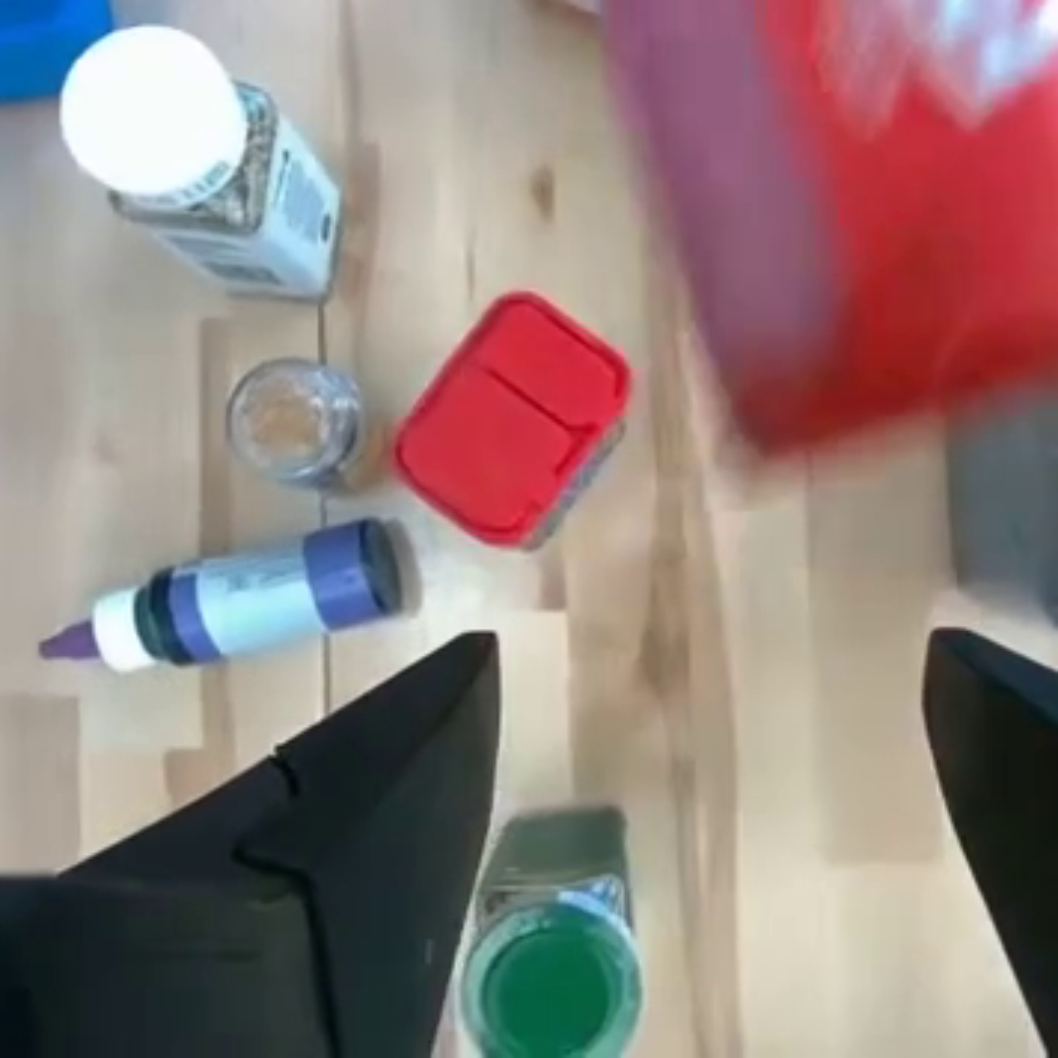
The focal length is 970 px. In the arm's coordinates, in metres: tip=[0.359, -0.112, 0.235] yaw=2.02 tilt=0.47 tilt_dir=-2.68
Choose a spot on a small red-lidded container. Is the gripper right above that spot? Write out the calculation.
Small red-lidded container: at (512, 429)
Going straight down, the gripper lands at: (678, 645)
Error right in the picture ≈ -0.048 m
Error up in the picture ≈ 0.061 m
Picture right, in the arm's axes = (cos(yaw), sin(yaw)) = (cos(2.02), sin(2.02)) = (-0.434, 0.901)
Picture up, in the arm's axes = (-sin(yaw), cos(yaw)) = (-0.901, -0.434)
Move = error right × picture right + error up × picture up = -0.048 × (-0.434, 0.901) + 0.061 × (-0.901, -0.434) = (-0.034, -0.070) m
New position = tip + move = (0.359, -0.112) + (-0.034, -0.070) = (0.325, -0.182) m
Distance to move = √((-0.034)² + (-0.070)²) = 0.078 m
Lined up (within 0.02 m)? 0.078 ≥ 0.02, so no
